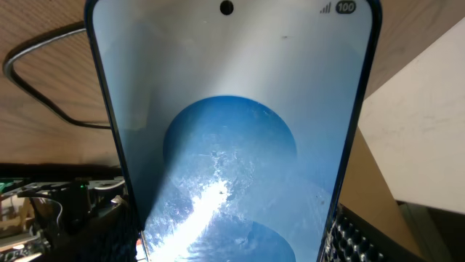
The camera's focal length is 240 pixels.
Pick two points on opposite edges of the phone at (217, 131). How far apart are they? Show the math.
Actual size ≈ 7.6 cm
Opposite edges: (112, 131), (354, 131)
Apparent size = 354 − 112 = 242 px
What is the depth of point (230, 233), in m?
0.090
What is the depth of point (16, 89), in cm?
19.9
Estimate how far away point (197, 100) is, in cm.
7.0
